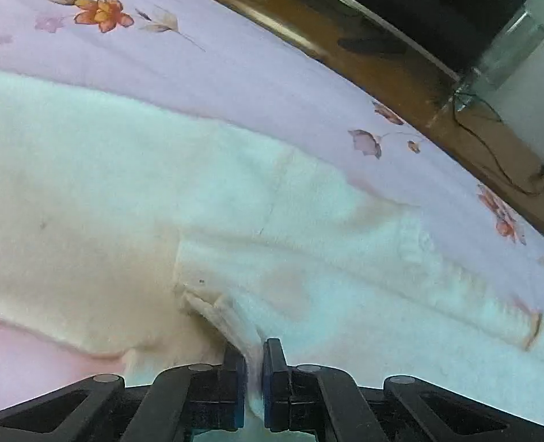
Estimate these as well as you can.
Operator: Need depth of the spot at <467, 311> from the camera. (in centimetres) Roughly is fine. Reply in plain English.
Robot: The spot at <467, 311> lies at roughly 25 centimetres from the camera.
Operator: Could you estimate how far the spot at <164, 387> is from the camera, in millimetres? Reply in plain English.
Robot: The spot at <164, 387> appears at a camera distance of 90 millimetres.
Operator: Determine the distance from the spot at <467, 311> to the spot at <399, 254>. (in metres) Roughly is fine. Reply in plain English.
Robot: The distance of the spot at <467, 311> from the spot at <399, 254> is about 0.06 metres.
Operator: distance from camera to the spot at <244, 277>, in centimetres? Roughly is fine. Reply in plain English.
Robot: The range from the camera to the spot at <244, 277> is 18 centimetres.
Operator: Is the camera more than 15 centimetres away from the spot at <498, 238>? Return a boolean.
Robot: True
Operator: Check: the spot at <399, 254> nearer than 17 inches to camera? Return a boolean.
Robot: True
